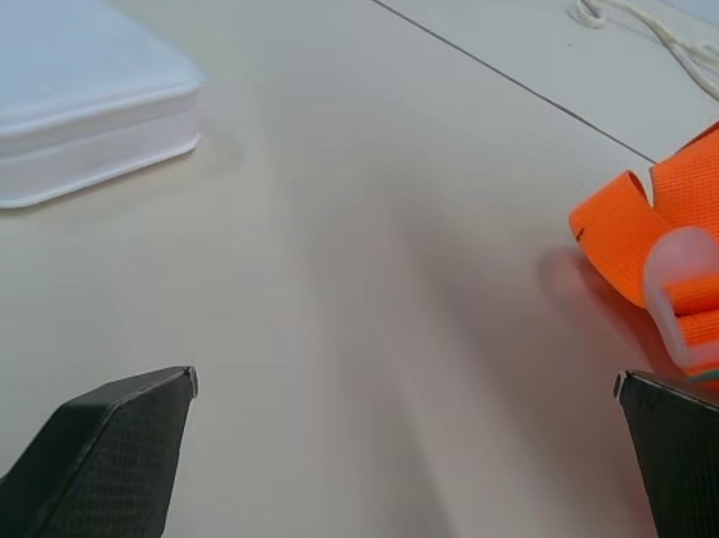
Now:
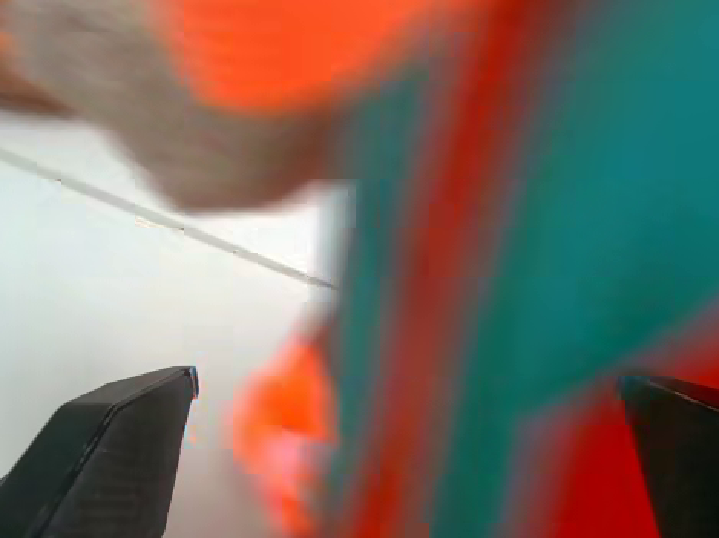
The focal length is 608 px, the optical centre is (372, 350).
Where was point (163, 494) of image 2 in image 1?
on the gripper
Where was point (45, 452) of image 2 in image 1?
on the gripper
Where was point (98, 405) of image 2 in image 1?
on the gripper
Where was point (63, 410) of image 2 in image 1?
on the gripper
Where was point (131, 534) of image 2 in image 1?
on the gripper
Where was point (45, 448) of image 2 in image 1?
on the gripper
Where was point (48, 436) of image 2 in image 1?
on the gripper
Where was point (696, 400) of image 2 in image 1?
on the gripper
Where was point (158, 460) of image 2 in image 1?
on the gripper
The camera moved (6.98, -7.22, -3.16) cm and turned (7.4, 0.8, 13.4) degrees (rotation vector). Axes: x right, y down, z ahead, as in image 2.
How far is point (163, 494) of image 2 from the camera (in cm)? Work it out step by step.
In image 1: it moves with the camera, so can't triangulate
Depth ≈ 9.1 cm
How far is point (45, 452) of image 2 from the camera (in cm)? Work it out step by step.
In image 1: it moves with the camera, so can't triangulate
Depth ≈ 6.7 cm
